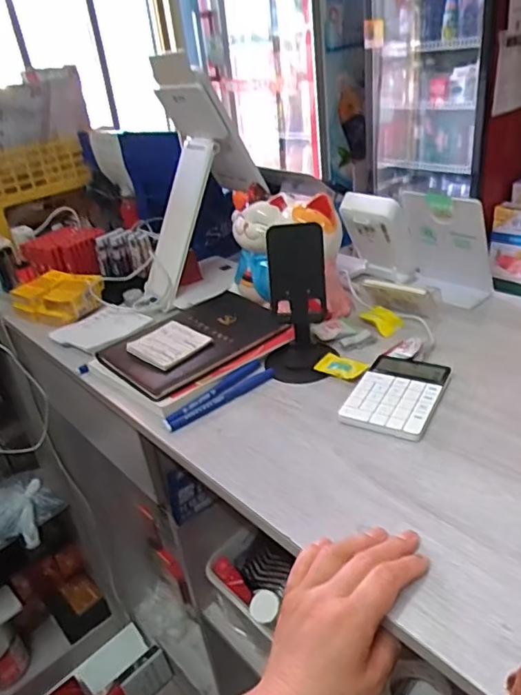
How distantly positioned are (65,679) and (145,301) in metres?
0.917

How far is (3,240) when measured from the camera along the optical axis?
2.972 ft

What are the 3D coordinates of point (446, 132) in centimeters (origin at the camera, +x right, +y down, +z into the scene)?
(73.1, -84.8, 215.5)

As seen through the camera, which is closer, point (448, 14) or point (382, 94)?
point (448, 14)

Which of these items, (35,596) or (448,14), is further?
(448,14)

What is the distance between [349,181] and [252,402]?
6.812ft

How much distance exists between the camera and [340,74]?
2267 mm

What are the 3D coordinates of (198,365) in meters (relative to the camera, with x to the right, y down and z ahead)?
(-0.074, 0.022, 0.651)

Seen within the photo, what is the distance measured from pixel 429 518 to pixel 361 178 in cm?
224.7

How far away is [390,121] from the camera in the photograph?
2.332 meters

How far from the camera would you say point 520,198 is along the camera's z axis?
221.8cm

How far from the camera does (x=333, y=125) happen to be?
7.631ft

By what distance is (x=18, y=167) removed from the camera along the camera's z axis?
0.926m

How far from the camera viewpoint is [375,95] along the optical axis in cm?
225.0

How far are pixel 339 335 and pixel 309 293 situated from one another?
0.267 feet

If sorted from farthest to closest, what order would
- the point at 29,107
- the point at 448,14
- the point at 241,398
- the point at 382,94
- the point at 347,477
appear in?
the point at 382,94 → the point at 448,14 → the point at 29,107 → the point at 241,398 → the point at 347,477

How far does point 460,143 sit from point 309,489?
1.999m

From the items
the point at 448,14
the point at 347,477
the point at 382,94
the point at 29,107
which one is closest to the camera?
the point at 347,477

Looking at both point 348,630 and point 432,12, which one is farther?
point 432,12

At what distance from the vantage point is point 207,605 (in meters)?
0.864

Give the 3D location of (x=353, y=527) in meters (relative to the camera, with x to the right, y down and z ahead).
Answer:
(0.077, 0.149, 0.454)

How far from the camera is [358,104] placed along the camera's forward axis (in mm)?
2391

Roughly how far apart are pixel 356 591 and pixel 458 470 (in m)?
0.164
